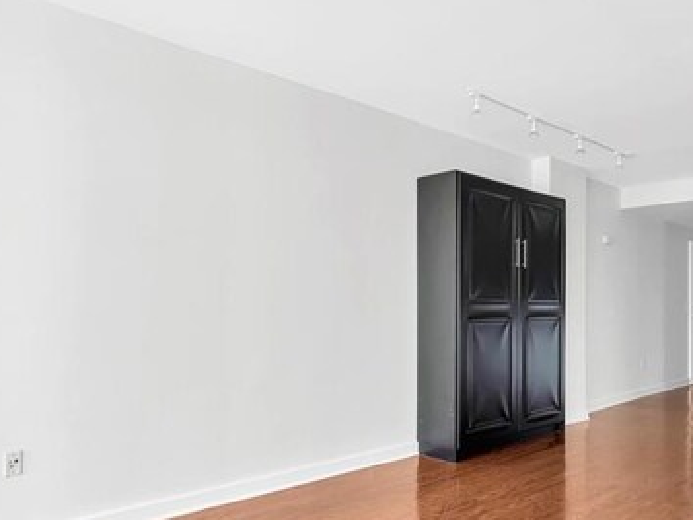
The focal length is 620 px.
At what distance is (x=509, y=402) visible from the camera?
16.1 ft

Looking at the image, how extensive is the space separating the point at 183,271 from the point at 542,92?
2537 millimetres

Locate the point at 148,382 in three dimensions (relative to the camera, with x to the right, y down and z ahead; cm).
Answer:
(-103, 65, 333)

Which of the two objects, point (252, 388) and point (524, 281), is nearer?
point (252, 388)

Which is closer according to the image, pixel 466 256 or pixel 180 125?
pixel 180 125

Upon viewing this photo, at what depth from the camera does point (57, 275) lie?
10.2 feet

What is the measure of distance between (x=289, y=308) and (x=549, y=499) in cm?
195

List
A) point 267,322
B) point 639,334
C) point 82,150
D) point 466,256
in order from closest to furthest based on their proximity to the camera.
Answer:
point 82,150 < point 267,322 < point 466,256 < point 639,334

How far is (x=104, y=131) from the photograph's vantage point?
10.8 ft

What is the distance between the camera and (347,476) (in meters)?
4.08

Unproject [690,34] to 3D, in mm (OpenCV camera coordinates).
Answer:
(1772, -1155, 3201)

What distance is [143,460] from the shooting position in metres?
3.28

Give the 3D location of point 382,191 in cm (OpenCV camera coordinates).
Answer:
(27, -48, 459)

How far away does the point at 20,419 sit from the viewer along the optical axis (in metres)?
2.93

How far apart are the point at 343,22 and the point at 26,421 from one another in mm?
2447

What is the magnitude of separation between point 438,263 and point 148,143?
2.20 m

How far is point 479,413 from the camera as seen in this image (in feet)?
15.2

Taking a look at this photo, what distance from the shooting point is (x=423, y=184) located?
15.7ft

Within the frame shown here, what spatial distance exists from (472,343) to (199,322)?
2070mm

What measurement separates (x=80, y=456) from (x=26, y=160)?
4.69 ft

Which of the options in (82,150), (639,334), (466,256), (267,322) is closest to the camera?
(82,150)

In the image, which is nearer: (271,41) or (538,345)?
(271,41)

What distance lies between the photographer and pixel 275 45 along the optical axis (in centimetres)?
356
